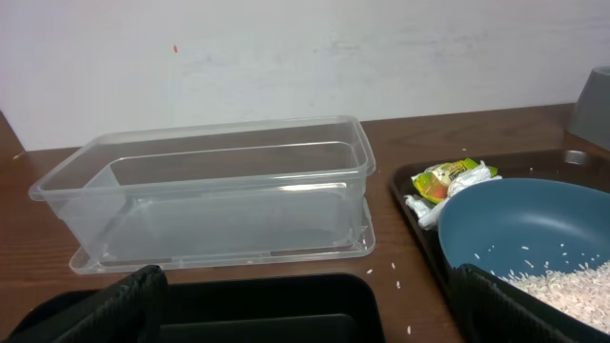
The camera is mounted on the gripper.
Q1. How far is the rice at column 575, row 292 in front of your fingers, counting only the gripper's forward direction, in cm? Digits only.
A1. 11

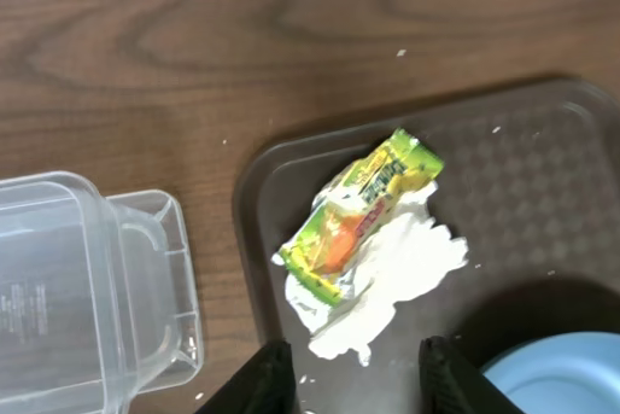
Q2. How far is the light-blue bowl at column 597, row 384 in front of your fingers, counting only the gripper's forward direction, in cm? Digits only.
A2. 13

